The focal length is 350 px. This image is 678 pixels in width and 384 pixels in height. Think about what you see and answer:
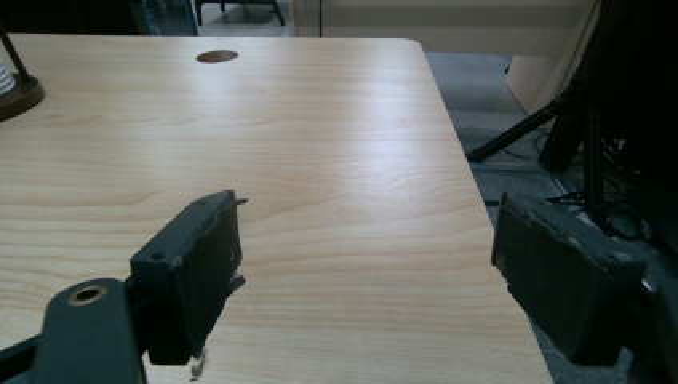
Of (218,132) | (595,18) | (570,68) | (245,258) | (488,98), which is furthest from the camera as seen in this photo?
(488,98)

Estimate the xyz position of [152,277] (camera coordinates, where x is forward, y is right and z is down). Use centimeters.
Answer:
(6.4, -3.4, 1.6)

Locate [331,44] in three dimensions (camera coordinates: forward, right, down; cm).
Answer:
(45.6, -0.7, -19.6)

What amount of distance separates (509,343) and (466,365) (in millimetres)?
22

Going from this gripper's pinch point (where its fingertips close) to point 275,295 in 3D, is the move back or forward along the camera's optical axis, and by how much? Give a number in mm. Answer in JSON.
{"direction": "forward", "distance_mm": 46}

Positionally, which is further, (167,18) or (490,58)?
(490,58)

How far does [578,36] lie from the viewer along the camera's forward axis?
1.401 metres

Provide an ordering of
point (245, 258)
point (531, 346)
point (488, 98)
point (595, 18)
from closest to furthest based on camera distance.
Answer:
point (531, 346), point (245, 258), point (595, 18), point (488, 98)

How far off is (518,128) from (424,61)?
1.076 meters

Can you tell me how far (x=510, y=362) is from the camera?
13.4 cm

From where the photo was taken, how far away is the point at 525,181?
4.248ft

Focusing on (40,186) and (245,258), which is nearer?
(245,258)

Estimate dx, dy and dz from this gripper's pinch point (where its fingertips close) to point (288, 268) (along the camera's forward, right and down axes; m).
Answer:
(0.058, -0.033, 0.029)

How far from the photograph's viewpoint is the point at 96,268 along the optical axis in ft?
0.558

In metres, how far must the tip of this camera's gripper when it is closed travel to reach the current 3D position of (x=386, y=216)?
0.089

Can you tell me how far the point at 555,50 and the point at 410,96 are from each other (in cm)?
150.4

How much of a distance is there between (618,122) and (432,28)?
757 millimetres

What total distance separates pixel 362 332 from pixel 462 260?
6.5 centimetres

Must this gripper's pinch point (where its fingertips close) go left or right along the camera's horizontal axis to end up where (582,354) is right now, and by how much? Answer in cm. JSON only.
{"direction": "right", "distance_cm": 4.0}

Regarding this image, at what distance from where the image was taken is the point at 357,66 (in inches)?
15.23

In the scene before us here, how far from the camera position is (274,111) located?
0.301 metres

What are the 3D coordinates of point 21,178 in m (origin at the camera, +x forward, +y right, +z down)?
(0.227, -0.208, -0.010)

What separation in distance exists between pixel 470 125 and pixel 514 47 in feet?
1.216

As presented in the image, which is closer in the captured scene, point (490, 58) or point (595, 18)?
point (595, 18)

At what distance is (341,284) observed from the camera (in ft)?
0.536

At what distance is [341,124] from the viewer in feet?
0.931

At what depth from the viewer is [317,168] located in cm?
23.5
